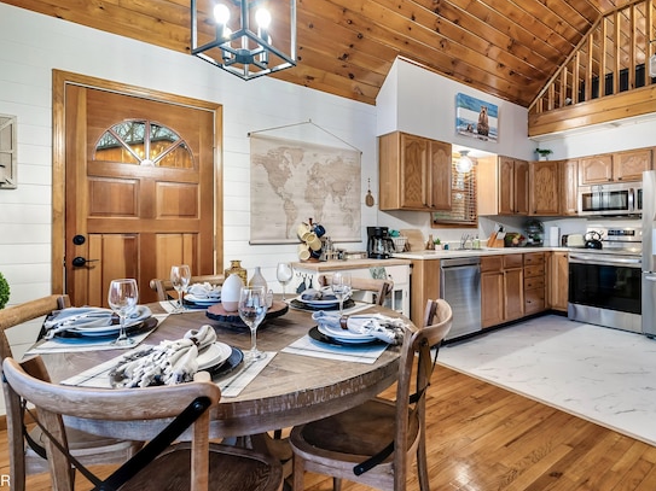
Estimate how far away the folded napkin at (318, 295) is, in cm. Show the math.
Endpoints: (298, 298), (337, 298)
Physical size ≈ 20.4 cm
Apparent size = 337 − 298 = 39 px
Focal length ≈ 370 px
Depth = focal length × physical size / apparent size = 370 × 20.4 / 39 = 193.5 cm
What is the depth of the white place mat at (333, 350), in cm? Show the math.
Endpoints: (290, 343), (381, 355)
Physical size ≈ 29.9 cm
Apparent size = √((381 − 290)² + (355 − 343)²) = 92 px
Depth = focal length × physical size / apparent size = 370 × 29.9 / 92 = 120.2 cm
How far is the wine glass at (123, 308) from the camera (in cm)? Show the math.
Endpoints: (123, 278), (123, 346)
Physical size ≈ 23.6 cm
Apparent size = 346 − 278 = 68 px
Depth = focal length × physical size / apparent size = 370 × 23.6 / 68 = 128.4 cm
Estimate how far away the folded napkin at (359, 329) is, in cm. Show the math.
Endpoints: (313, 320), (407, 325)
Physical size ≈ 33.8 cm
Apparent size = √((407 − 313)² + (325 − 320)²) = 94 px
Depth = focal length × physical size / apparent size = 370 × 33.8 / 94 = 133.0 cm
